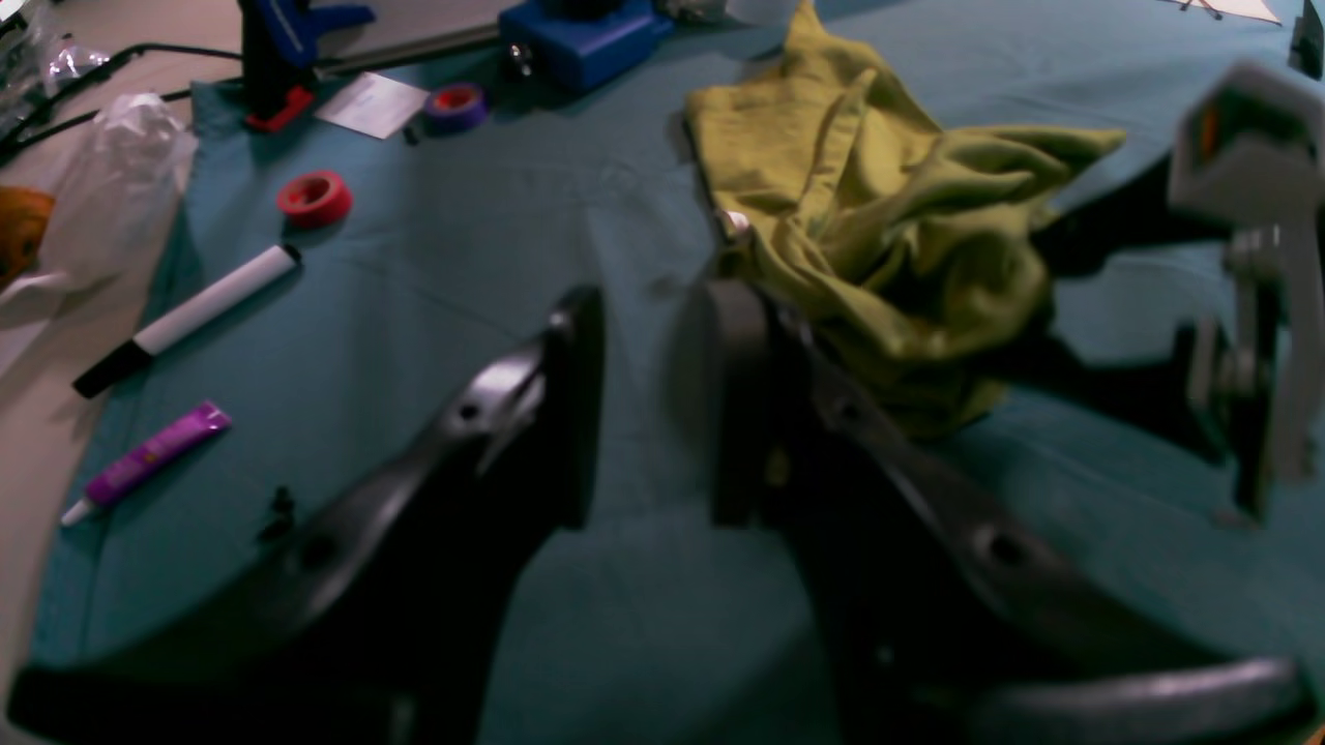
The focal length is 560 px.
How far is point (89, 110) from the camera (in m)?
0.554
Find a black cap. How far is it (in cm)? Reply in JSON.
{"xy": [126, 360], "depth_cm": 33.4}
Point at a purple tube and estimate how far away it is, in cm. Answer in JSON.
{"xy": [204, 422], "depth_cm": 30.7}
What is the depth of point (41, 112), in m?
0.559
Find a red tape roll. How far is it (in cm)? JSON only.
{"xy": [315, 200], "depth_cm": 41.9}
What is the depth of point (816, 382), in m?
0.088
